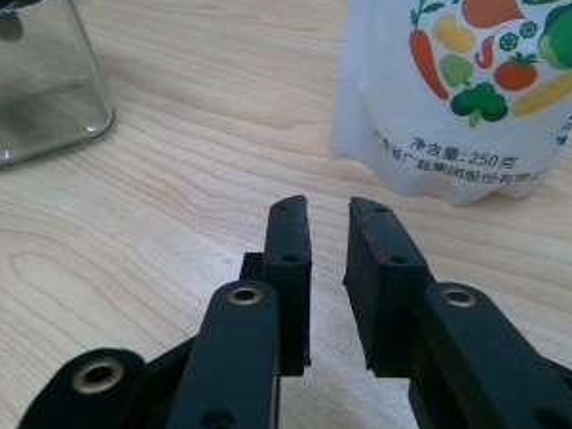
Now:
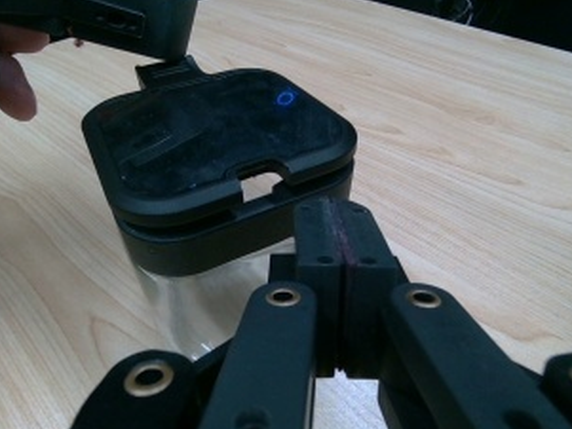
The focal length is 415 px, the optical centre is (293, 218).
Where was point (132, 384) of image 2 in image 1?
on the gripper
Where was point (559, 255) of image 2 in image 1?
[333, 72]
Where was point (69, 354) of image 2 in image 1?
out of view
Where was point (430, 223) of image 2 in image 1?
[225, 65]
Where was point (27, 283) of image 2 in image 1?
out of view
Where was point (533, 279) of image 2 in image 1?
[304, 90]
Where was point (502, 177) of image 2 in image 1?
[300, 27]
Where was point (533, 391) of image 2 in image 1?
on the gripper
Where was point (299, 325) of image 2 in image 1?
on the gripper
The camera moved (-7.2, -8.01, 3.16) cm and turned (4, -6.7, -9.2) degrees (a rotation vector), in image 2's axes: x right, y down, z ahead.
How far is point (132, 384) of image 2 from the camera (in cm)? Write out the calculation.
Match in image 1: it moves with the camera, so can't triangulate
Depth ≈ 5.5 cm
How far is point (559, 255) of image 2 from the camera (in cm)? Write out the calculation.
Match in image 1: (333, 72)
Lens distortion: small
With the camera's turn undone = (333, 72) rotated by (-4, 6.7, 9.2) degrees = (402, 113)
Disparity in x = 402 - 559 = -157 px
Pixels from centre = 402 - 293 = 109 px
Depth = (focal length · move right - pixels from centre · move ahead) / disparity = (415 · (-7.2) - 109 · 3.16) / (-157) = (-2988 - 344.44) / (-157) = -3332.44 / (-157) = 21.2 cm
